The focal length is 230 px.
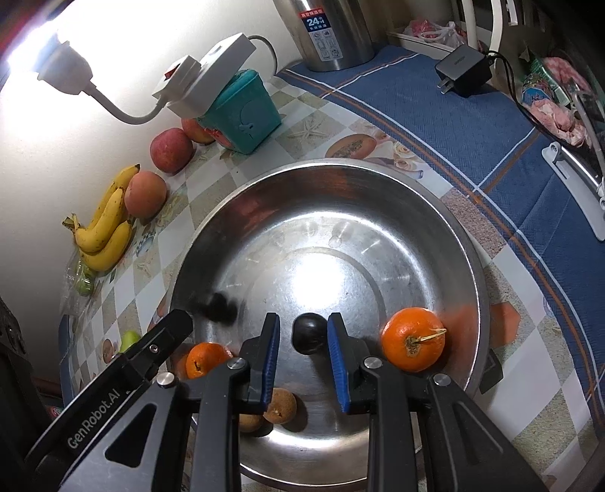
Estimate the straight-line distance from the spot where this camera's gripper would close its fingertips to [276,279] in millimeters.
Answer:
59

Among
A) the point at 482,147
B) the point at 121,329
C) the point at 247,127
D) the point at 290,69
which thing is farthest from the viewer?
the point at 290,69

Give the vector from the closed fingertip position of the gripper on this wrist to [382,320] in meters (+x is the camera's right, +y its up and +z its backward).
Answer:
(0.051, -0.002, -0.011)

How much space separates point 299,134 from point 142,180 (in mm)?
226

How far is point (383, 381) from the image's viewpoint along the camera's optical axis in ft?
0.217

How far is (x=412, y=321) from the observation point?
0.108 meters

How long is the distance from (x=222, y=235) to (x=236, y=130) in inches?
4.89

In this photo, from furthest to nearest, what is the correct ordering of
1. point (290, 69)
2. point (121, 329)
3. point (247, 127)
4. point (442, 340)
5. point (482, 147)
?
point (290, 69), point (121, 329), point (247, 127), point (482, 147), point (442, 340)

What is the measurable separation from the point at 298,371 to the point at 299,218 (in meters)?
0.118

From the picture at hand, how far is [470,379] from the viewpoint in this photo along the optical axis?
0.265 ft

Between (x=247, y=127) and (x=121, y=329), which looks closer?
(x=247, y=127)

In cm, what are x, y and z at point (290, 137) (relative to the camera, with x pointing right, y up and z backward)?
(-1.2, 13.8, -23.6)

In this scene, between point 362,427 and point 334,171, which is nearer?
point 362,427

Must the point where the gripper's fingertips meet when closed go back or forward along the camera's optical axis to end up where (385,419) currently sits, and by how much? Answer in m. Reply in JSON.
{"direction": "back", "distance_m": 0.079}

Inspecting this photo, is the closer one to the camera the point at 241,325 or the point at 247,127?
the point at 241,325

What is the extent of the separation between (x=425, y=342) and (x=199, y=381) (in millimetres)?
104

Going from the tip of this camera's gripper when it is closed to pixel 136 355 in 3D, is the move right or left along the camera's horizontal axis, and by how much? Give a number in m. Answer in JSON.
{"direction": "left", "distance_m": 0.080}

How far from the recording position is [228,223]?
192mm

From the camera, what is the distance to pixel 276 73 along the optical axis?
1.096 feet

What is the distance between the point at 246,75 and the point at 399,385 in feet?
0.920

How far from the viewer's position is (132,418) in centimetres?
4.3

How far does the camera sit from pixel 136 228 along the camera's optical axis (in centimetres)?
32.1

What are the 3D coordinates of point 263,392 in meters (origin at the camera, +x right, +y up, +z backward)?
(-0.013, -0.044, -0.068)

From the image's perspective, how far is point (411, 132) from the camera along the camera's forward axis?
7.08 inches

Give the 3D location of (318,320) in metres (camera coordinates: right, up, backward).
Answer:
(0.010, -0.033, -0.125)

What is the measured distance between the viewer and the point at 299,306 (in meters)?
0.166

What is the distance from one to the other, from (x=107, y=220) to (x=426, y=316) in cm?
41.9
